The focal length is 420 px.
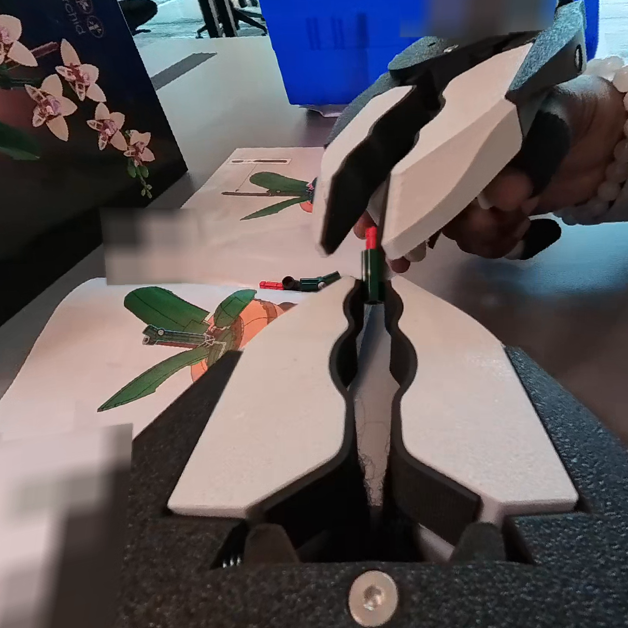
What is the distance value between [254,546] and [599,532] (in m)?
0.049

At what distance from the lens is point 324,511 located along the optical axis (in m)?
0.073

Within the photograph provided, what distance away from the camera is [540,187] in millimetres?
139

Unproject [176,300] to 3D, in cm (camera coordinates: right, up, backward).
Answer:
(-7.4, 0.8, -24.8)

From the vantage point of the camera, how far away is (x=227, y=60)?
654 millimetres

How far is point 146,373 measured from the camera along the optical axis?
0.738ft

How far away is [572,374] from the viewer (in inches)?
7.01

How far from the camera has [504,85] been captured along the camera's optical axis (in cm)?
11.6

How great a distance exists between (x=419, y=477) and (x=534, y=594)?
0.023 meters

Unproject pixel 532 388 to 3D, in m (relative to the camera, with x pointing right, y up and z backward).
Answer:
(0.044, -0.015, -0.079)

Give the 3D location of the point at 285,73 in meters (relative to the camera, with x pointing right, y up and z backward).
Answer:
(-0.024, 0.237, -0.417)

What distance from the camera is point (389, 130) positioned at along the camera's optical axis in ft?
0.484

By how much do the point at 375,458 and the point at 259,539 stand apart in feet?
0.395

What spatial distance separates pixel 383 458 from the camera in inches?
6.75

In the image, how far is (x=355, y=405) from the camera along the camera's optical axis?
0.192 metres
